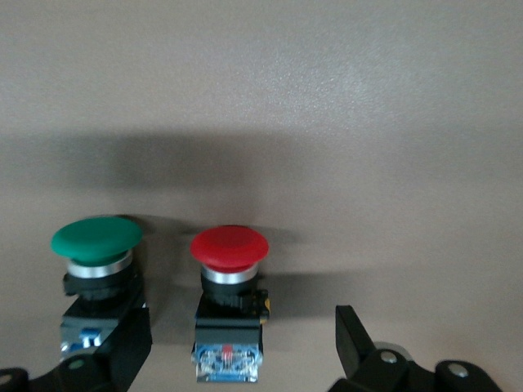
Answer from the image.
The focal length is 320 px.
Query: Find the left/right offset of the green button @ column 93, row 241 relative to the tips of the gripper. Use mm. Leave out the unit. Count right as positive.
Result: -70
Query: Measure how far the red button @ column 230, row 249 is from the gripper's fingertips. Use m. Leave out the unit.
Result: 0.035
